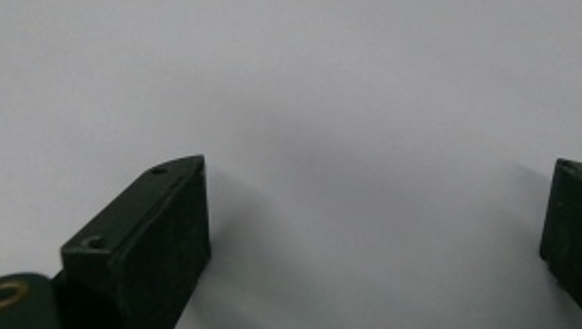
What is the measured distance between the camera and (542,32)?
0.13 m

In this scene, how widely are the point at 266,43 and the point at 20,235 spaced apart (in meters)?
0.08

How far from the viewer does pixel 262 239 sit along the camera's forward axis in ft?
0.35

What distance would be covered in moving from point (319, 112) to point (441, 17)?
5.0 centimetres

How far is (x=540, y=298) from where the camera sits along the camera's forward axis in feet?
0.32

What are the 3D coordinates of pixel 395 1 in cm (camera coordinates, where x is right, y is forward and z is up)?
(3.3, 13.8, 5.1)

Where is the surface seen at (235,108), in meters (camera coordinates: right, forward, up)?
(-0.015, 0.124, 0.015)

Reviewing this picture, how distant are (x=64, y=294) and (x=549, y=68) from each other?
12.6 centimetres

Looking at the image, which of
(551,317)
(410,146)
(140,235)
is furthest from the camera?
(410,146)

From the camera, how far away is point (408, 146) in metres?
0.12

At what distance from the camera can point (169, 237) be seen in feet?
0.24

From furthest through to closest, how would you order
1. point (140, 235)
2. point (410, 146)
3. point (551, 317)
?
point (410, 146)
point (551, 317)
point (140, 235)

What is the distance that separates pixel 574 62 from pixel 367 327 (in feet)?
0.31

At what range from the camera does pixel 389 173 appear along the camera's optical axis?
112 millimetres

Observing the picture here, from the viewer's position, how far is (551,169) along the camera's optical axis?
4.32 inches

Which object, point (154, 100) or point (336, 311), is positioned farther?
point (154, 100)

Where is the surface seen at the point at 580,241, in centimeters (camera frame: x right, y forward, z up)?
(4.9, 7.4, -1.3)

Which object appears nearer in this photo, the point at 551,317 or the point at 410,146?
the point at 551,317

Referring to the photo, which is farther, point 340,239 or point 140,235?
point 340,239

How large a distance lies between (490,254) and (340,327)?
0.04 metres

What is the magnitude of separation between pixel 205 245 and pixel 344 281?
0.03 meters

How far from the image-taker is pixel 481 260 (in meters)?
0.10

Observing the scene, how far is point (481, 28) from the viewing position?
13.1cm
